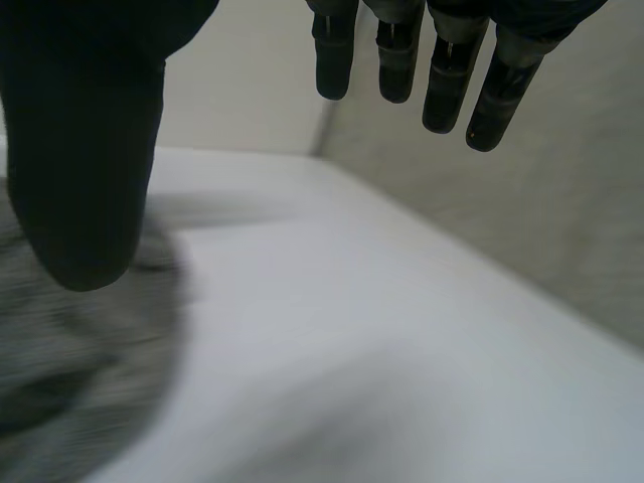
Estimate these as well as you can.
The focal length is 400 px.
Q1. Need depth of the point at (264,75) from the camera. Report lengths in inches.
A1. 31 inches

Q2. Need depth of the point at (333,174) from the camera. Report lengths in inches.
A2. 36 inches

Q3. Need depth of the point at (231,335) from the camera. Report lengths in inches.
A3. 14 inches

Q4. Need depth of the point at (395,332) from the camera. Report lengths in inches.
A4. 17 inches

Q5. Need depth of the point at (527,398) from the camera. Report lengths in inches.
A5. 16 inches

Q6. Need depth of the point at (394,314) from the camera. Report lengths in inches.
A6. 18 inches

